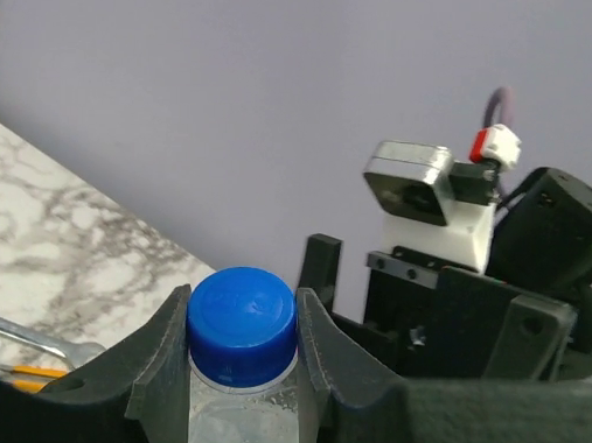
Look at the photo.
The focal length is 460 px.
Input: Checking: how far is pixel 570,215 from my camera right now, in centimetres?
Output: ~26.2 centimetres
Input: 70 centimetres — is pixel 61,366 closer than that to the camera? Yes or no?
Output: Yes
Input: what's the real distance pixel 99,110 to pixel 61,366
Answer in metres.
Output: ~0.429 metres
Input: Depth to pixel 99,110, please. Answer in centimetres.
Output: ~74.5 centimetres
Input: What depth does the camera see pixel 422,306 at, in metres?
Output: ~0.256 metres
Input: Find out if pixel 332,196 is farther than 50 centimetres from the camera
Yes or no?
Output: Yes
